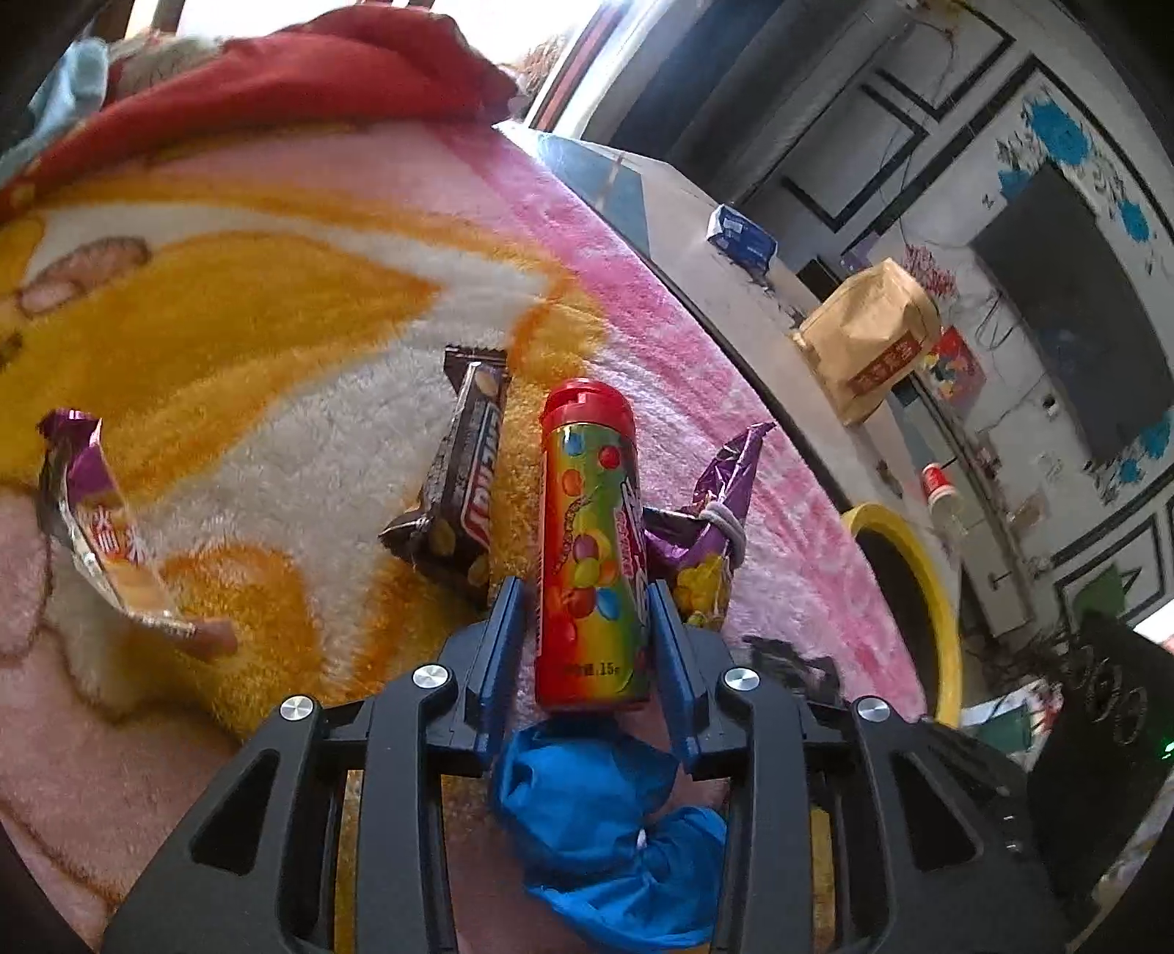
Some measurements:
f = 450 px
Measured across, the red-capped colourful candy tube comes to 3 centimetres.
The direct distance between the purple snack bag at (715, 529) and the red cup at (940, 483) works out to 90 centimetres.
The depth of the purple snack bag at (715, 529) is 13 centimetres.
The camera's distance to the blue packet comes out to 80 centimetres.
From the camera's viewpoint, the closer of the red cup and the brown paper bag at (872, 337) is the brown paper bag.
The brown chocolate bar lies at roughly 11 centimetres from the camera.
